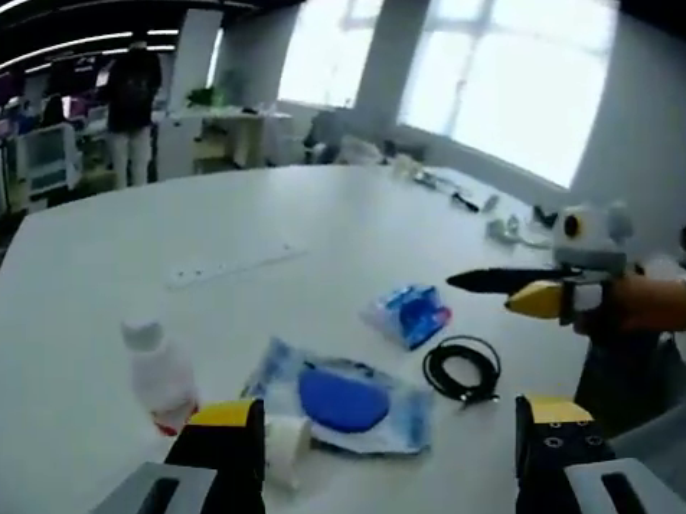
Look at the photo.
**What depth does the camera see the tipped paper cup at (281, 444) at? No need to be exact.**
219 millimeters.

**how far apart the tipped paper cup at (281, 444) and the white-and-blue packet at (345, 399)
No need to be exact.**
121 millimeters.

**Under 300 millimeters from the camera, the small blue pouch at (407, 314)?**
No.

